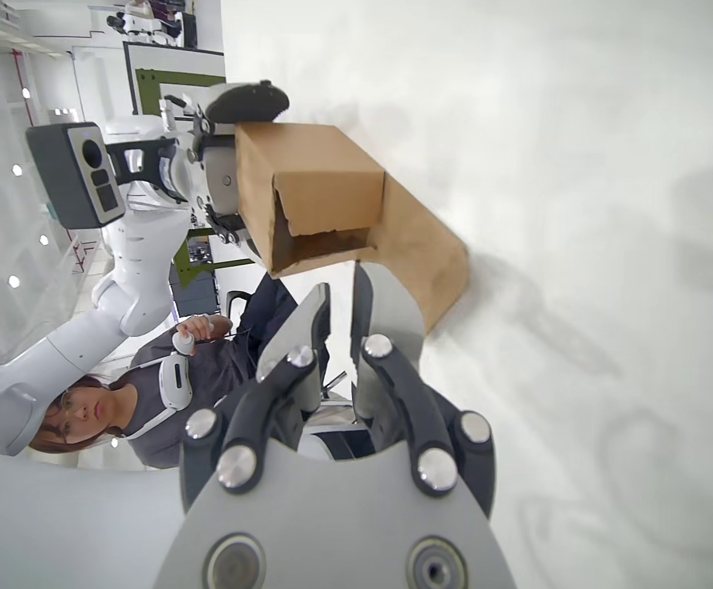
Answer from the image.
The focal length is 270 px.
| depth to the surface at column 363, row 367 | 8.2 centimetres. |
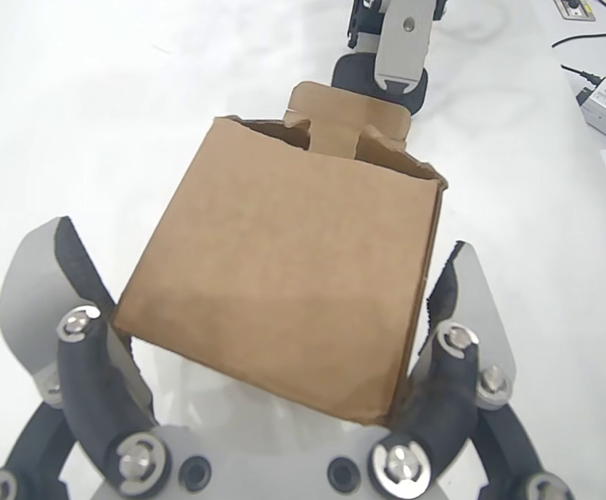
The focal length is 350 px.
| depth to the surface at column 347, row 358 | 9.1 centimetres. |
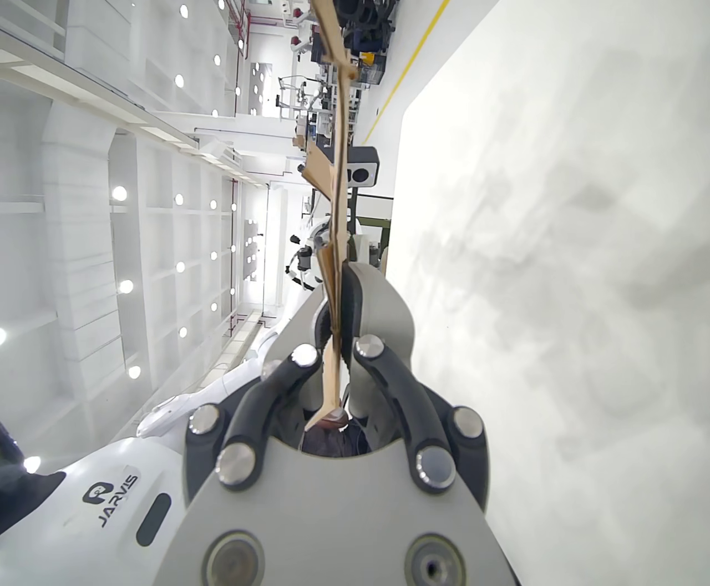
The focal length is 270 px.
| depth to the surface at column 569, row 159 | 20.2 centimetres. |
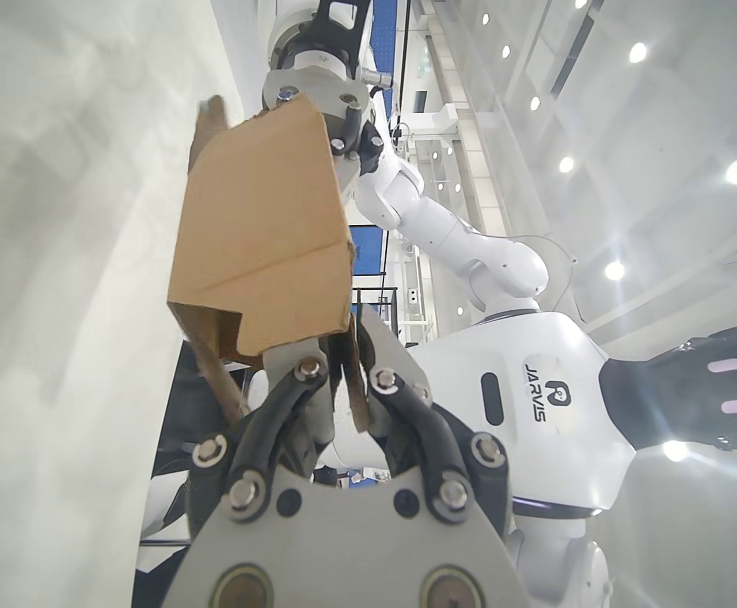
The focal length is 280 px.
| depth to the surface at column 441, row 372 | 42.6 centimetres. |
